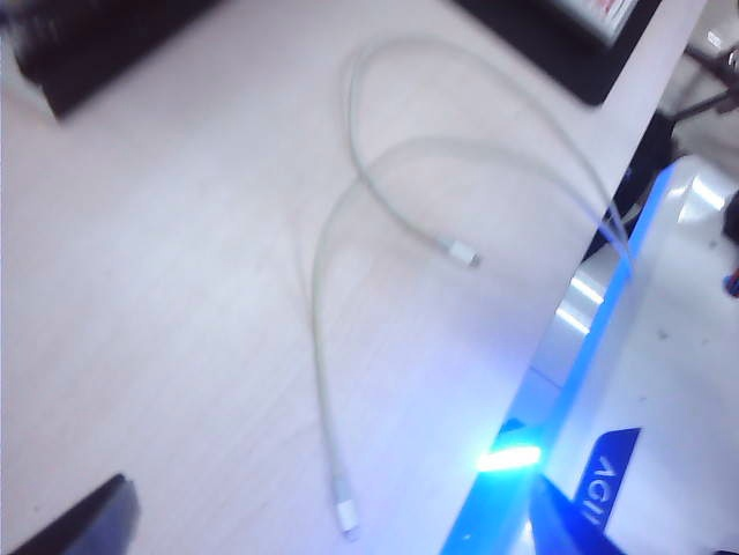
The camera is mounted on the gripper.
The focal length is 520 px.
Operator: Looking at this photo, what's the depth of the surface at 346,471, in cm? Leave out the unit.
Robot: 29.2
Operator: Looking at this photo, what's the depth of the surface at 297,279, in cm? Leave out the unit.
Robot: 32.1
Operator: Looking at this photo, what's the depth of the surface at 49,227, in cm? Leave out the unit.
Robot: 29.0
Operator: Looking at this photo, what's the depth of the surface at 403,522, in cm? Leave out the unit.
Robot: 29.2
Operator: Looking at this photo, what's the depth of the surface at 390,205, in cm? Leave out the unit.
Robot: 35.8
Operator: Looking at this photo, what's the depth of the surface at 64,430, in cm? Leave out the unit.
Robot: 26.0
